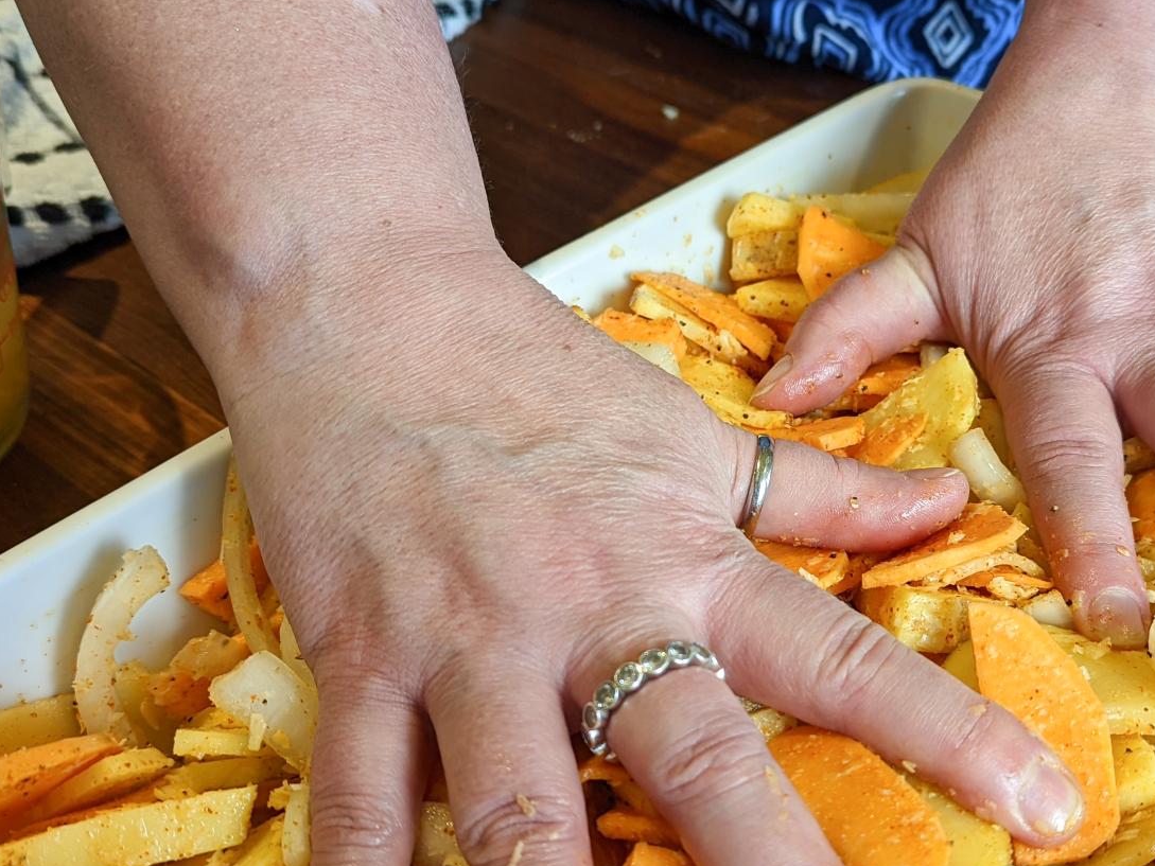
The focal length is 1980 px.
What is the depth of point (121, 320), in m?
0.46
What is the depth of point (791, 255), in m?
0.45
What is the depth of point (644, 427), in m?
0.34
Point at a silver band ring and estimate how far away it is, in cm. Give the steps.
Pixel: (636, 682)
Opposite edges: (583, 724), (700, 643)
Apparent span = √((700 − 583)² + (724 − 643)²) = 142 px
True span ≈ 2.2 cm
Distance = focal length × true span ÷ apparent span = 1980 × 2.2 ÷ 142 = 30.7 cm
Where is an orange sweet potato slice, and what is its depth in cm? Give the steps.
Pixel: (1048, 718)
Opposite edges: (995, 601), (1103, 843)
Apparent span = √((1103 − 995)² + (843 − 601)²) = 265 px
True span ≈ 4.4 cm
Distance = focal length × true span ÷ apparent span = 1980 × 4.4 ÷ 265 = 32.9 cm
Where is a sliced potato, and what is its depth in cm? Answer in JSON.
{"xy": [106, 843], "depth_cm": 31.4}
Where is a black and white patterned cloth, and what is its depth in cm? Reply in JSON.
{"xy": [47, 124], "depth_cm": 49.9}
